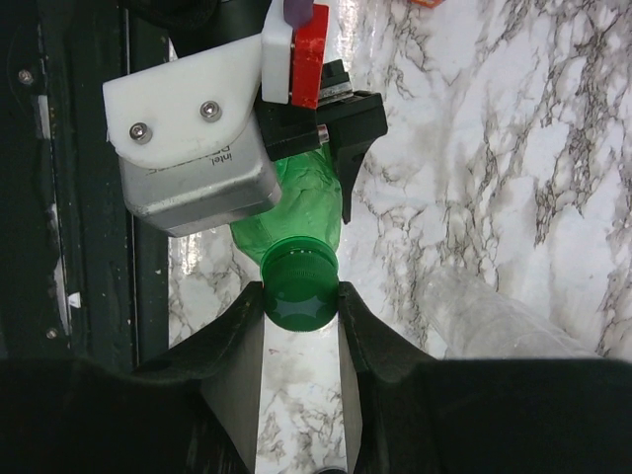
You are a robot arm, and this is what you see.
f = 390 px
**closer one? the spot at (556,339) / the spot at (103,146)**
The spot at (556,339).

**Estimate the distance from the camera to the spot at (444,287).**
41 cm.

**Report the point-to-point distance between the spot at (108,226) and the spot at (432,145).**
32 cm.

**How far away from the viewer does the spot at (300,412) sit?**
44 cm.

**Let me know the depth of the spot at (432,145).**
37 cm.

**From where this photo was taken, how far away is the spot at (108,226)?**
37 cm.

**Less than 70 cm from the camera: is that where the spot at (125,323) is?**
Yes.

